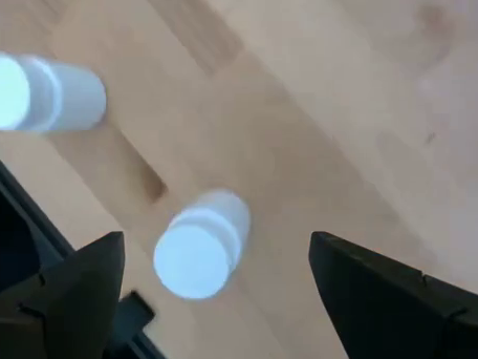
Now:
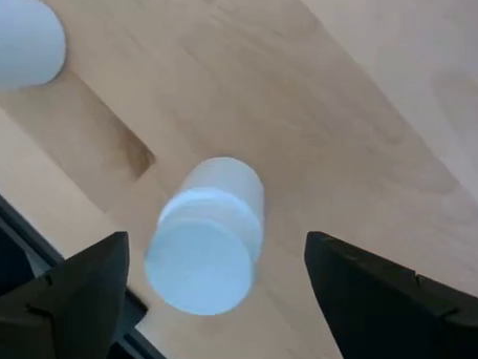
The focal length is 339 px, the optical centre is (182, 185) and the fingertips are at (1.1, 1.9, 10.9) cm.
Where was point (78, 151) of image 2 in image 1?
[108, 181]
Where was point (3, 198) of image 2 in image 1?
[44, 215]
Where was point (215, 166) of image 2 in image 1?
[213, 194]
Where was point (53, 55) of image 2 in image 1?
[97, 107]
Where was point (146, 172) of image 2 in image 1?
[159, 199]
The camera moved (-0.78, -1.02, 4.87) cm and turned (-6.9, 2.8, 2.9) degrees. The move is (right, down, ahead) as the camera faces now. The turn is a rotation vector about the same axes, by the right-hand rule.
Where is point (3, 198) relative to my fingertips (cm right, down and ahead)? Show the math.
Match in image 1: (44, 215)
Lens distortion: small
Without the rotation = (44, 215) rotated by (6.9, -2.8, -2.9) degrees = (26, 182)
Shift in x = 26 − 3 = 23 px
Pixels from centre = 26 − 182 = -156 px
Depth = (focal length × move right − pixels from centre × move ahead) ÷ shift = (339 × (-0.78) − (-156) × 4.87) ÷ 23 = (-264.42 − (-759.72)) ÷ 23 = 495.3 ÷ 23 = 21.5 cm
Right of the camera = (x − centre x) × depth ÷ focal length = (3 − 182) × 21.5 ÷ 339 = -11.4 cm
Down from the camera = (y − centre y) × depth ÷ focal length = (198 − 185) × 21.5 ÷ 339 = 0.8 cm
Offset = (right, down, depth) − fingertips = (-11.4, 0.8, 21.5) − (1.1, 1.9, 10.9) = (-12.5, -1.1, 10.6) cm
Between the fingers? no
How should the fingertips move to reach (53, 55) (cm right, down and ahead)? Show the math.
Match in image 1: (97, 107)
Lens distortion: small
Without the rotation = (97, 107) rotated by (6.9, -2.8, -2.9) degrees = (71, 66)
Shift in x = 71 − 53 = 18 px
Pixels from centre = 71 − 182 = -111 px
Depth = (focal length × move right − pixels from centre × move ahead) ÷ shift = (339 × (-0.78) − (-111) × 4.87) ÷ 18 = (-264.42 − (-540.57)) ÷ 18 = 276.15 ÷ 18 = 15.3 cm
Right of the camera = (x − centre x) × depth ÷ focal length = (53 − 182) × 15.3 ÷ 339 = -5.8 cm
Down from the camera = (y − centre y) × depth ÷ focal length = (55 − 185) × 15.3 ÷ 339 = -5.9 cm
Offset = (right, down, depth) − fingertips = (-5.8, -5.9, 15.3) − (1.1, 1.9, 10.9) = (-6.9, -7.8, 4.4) cm
Between the fingers? no
